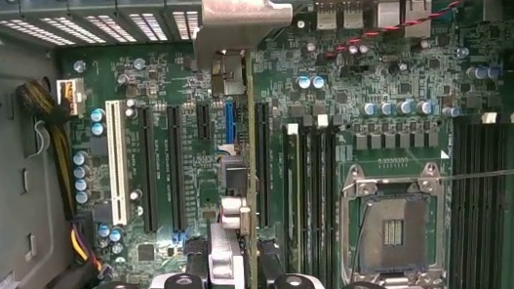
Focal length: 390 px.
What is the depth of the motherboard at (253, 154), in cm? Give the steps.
Real size ~ 31.7 cm
Edge pixels: (73, 150), (511, 162)
Size in pixels = sqrt((511 - 73)**2 + (162 - 150)**2) = 438 px
Distance from the camera = focal length * real size / size in pixels = 390 * 31.7 / 438 = 28.2 cm
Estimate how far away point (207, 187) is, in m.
0.28
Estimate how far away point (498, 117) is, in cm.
25.6
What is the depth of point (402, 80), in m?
0.27
